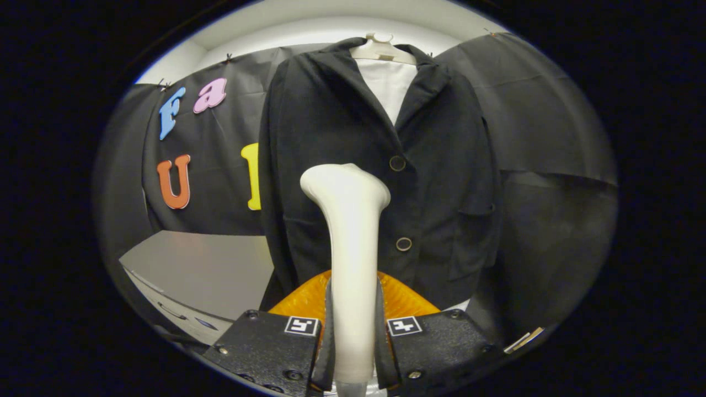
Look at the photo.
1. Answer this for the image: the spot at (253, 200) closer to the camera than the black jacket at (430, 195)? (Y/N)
N.
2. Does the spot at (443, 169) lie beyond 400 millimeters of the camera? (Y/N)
N.
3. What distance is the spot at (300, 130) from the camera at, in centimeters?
21.3 centimeters.
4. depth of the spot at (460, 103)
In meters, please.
0.223 meters.
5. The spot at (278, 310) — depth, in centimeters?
7.6 centimeters.
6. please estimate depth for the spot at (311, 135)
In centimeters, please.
21.4 centimeters.
